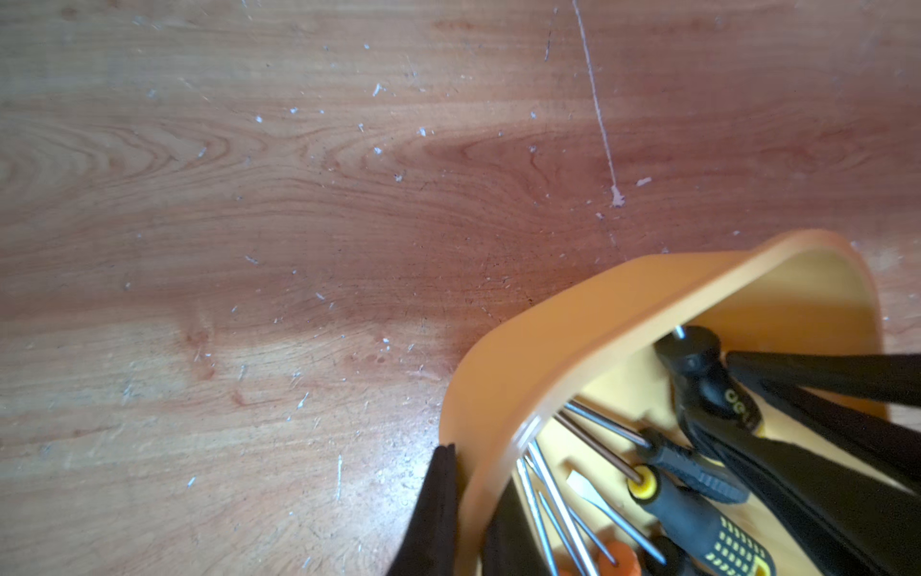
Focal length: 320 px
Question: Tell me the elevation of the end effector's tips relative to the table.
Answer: 8.7 cm

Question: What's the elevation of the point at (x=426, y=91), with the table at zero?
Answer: 0.0 cm

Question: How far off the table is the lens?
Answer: 18.2 cm

